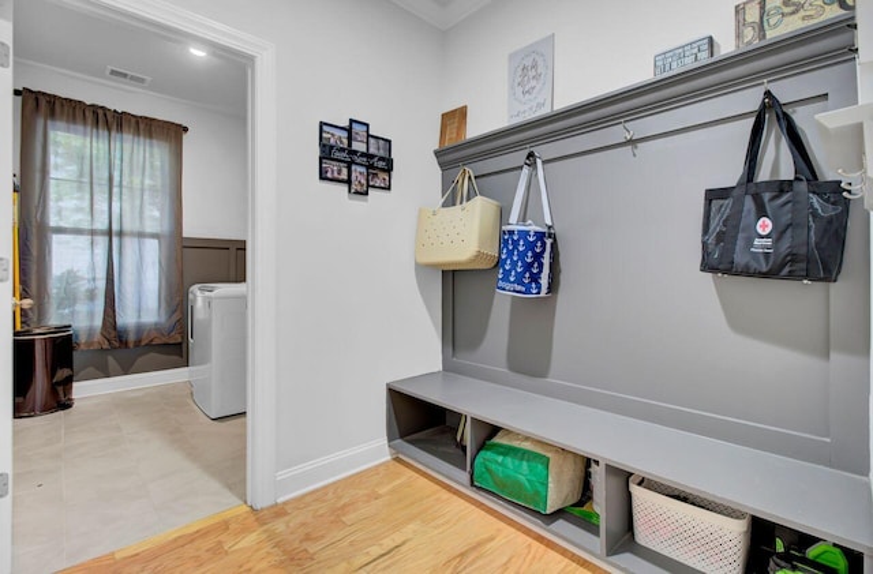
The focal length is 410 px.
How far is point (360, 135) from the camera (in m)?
2.164
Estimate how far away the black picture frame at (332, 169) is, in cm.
206.8
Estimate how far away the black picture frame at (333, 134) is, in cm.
206.6
